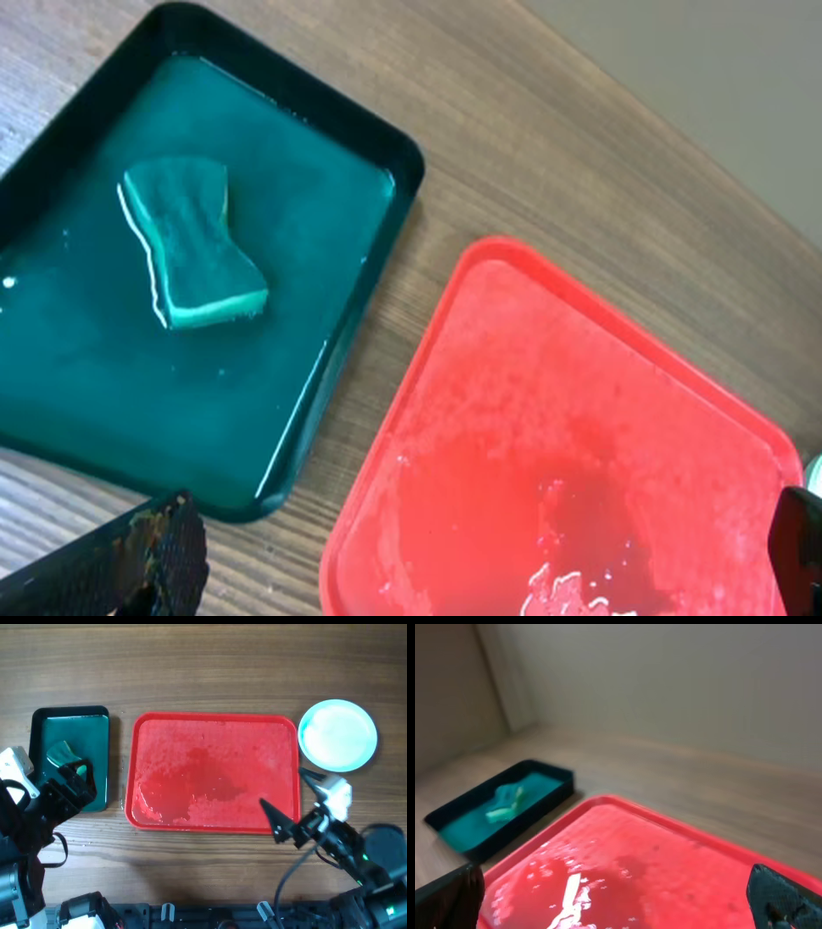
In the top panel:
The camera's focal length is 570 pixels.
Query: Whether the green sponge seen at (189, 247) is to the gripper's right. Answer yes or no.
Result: no
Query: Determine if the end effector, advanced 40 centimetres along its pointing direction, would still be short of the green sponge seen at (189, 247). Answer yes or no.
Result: no
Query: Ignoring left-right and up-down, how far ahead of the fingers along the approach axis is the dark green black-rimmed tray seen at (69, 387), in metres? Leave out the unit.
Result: 0.172
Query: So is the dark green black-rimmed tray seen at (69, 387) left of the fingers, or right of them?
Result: left
